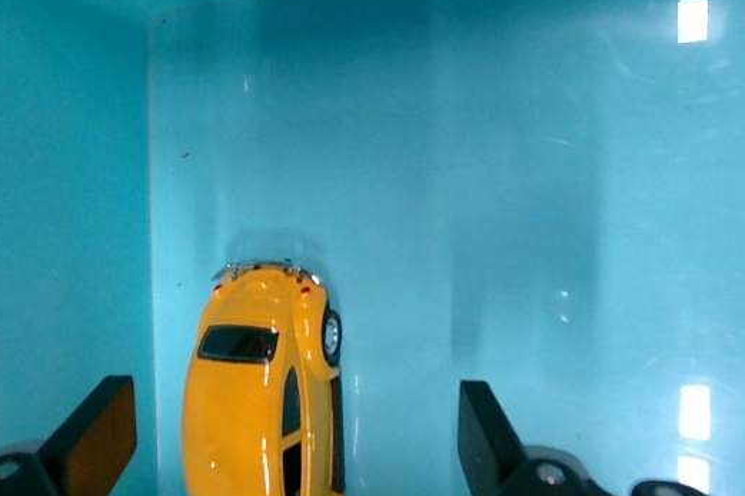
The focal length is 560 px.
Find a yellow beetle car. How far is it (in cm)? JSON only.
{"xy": [256, 418], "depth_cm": 16.1}
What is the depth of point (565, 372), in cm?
16.1
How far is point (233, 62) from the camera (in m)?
0.204
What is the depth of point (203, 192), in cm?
20.8
